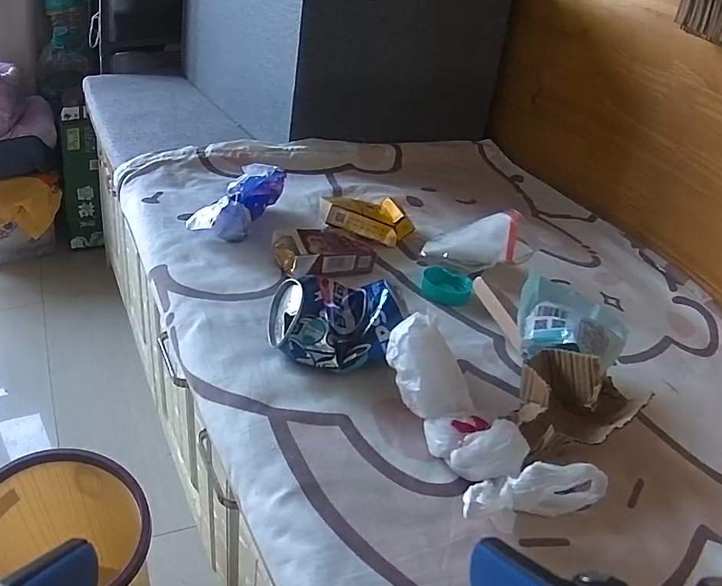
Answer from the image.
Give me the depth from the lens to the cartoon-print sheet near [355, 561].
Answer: Looks like 29.5 centimeters.
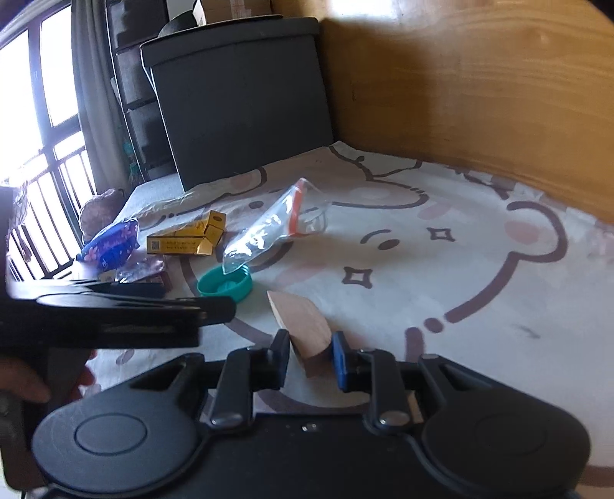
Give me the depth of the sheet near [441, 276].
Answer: Looks like 21.0 centimeters.
